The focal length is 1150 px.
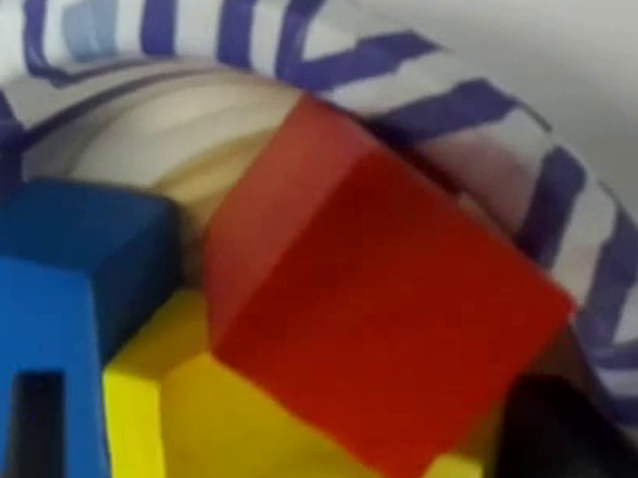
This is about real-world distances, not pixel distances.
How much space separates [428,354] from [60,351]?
0.06m

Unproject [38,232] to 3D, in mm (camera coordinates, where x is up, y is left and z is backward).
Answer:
(1, 45, -183)

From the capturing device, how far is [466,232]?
0.482 feet

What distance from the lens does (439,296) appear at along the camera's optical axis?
14.9 centimetres

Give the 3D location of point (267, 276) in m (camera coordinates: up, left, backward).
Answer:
(-0.005, 0.007, -0.150)

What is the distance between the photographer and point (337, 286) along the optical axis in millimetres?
150

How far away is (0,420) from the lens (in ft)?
0.62

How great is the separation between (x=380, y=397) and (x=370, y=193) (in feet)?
0.09

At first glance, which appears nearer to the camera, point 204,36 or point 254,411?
point 204,36

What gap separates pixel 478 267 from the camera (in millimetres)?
148

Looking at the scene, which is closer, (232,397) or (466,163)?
(466,163)

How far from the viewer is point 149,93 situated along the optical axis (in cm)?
19.1

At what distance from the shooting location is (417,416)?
0.501 ft

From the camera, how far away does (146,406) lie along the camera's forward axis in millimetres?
170

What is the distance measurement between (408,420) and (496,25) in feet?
0.20

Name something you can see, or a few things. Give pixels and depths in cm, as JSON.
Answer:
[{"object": "blue block", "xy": [24, 301], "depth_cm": 17.6}, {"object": "red block", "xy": [392, 301], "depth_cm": 15.0}]

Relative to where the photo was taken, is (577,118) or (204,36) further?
(577,118)

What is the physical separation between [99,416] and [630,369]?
0.252 ft
